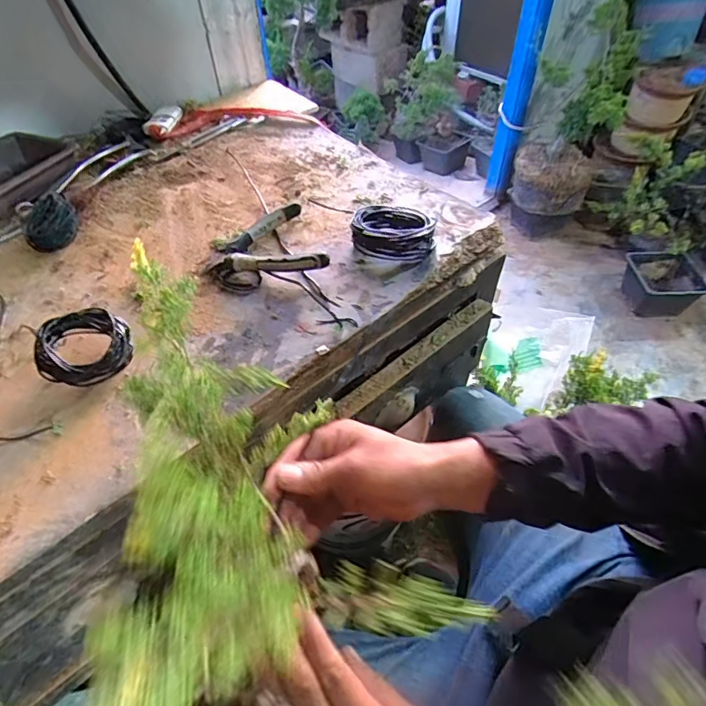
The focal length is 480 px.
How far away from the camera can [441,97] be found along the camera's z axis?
6.075 ft

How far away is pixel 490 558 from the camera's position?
542mm

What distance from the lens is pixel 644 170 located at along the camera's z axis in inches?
63.48

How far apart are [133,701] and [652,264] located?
5.284 ft

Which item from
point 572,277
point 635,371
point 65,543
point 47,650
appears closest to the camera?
point 65,543

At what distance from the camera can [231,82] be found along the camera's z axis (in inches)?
33.04

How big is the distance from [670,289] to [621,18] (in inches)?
29.17

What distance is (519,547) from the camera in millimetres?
525

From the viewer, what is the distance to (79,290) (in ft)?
1.754

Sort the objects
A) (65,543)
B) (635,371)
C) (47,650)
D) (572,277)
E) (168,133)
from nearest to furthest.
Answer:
1. (65,543)
2. (47,650)
3. (168,133)
4. (635,371)
5. (572,277)

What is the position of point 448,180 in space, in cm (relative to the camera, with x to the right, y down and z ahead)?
(37.1, -67.2, 186.7)

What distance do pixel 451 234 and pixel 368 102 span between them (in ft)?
4.929

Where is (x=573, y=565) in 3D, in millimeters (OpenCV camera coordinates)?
(230, 222, 500)

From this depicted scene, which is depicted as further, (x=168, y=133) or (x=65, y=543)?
(x=168, y=133)

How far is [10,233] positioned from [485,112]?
1809 mm

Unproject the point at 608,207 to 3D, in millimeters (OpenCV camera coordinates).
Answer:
(794, -451, 1489)

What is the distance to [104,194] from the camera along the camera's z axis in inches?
25.33

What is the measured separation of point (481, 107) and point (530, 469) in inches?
76.47

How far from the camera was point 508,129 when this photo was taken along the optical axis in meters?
1.464

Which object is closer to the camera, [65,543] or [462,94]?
[65,543]

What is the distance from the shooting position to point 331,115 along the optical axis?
2.033 meters

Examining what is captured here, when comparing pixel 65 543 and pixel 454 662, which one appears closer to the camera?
pixel 65 543

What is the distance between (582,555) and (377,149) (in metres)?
1.871
